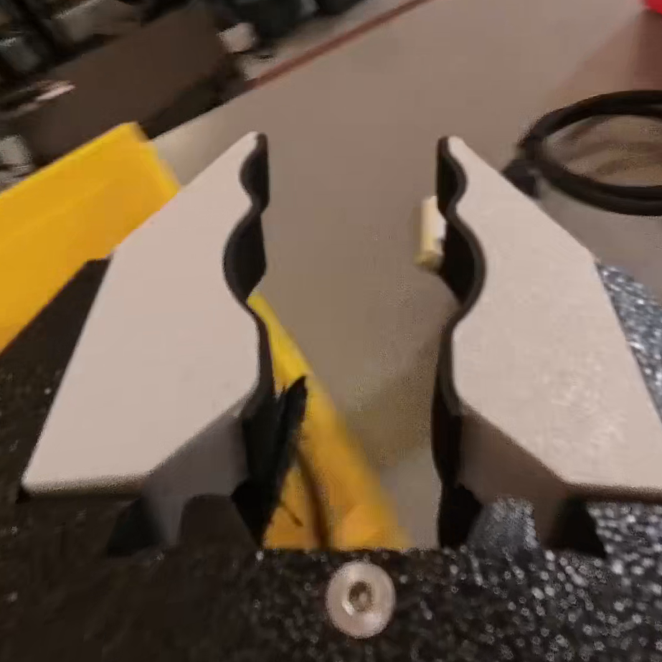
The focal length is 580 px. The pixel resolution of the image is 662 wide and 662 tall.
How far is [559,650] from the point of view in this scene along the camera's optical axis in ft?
0.175

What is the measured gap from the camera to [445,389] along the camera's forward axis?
76 mm

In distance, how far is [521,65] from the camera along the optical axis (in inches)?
16.93

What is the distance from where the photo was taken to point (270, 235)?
1.363 feet

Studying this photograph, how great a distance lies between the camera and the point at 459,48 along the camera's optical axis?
473mm

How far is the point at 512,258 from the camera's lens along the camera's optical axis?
0.303 ft

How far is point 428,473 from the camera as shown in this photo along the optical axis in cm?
28.7

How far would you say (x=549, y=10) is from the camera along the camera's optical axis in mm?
463

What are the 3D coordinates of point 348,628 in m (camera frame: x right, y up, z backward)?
(0.002, -0.024, -0.057)

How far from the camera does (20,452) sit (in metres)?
0.071
